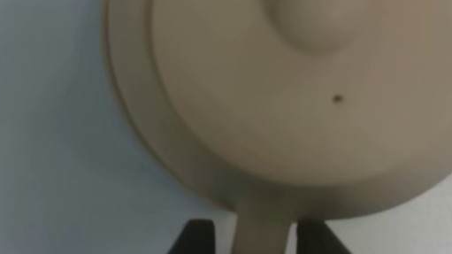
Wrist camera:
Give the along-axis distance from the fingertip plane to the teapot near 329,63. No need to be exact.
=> 3 cm
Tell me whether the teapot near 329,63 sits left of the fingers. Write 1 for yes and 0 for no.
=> 0
